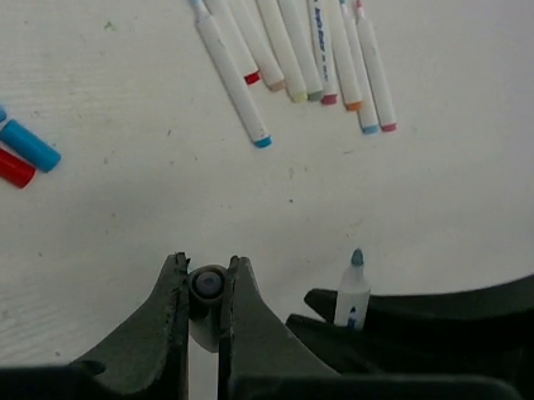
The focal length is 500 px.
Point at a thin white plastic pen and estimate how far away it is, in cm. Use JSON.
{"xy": [376, 74], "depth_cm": 40.8}
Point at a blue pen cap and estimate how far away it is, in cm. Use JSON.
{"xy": [14, 136], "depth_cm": 24.3}
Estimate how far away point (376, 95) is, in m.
0.414
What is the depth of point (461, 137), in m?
0.497
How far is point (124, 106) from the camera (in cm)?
28.5
